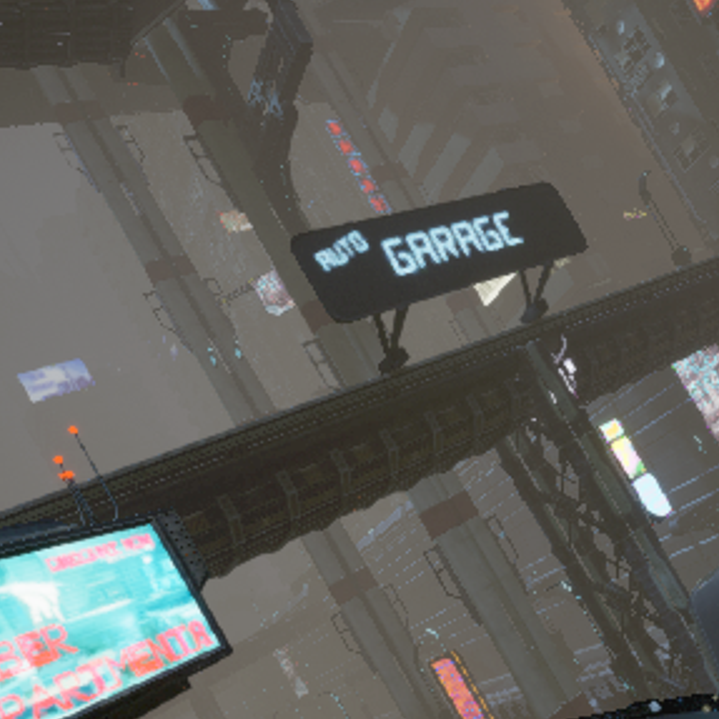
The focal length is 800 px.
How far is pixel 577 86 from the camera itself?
6240 cm

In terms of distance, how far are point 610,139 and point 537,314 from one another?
148 feet

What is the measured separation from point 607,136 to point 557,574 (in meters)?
34.7

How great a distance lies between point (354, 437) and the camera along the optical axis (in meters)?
18.6

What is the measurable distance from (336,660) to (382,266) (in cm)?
6518

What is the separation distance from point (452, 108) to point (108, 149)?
23.8m

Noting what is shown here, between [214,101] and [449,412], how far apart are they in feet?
67.8

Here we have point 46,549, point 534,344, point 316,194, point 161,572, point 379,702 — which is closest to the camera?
point 46,549

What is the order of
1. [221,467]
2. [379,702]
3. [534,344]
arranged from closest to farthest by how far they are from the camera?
[221,467], [534,344], [379,702]

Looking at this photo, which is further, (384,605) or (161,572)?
(384,605)

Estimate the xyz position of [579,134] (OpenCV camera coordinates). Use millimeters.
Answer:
(16148, -15644, 59989)

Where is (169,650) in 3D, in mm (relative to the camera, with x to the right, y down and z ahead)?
(-1633, 2554, 7034)

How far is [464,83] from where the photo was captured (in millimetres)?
57520

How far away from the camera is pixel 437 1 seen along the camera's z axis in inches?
2373

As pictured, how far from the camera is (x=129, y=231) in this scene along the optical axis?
4407cm

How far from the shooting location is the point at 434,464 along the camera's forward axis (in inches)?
777

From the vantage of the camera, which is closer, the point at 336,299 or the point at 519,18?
the point at 336,299

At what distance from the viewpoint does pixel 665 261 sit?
57606 mm

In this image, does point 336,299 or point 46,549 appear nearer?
point 46,549

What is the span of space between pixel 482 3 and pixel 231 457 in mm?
53563

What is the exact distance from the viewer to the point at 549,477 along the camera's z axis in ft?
77.0

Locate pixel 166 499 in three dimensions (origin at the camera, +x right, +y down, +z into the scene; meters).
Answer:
(-3.60, 2.82, 16.17)

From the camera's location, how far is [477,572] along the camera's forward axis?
2889 centimetres
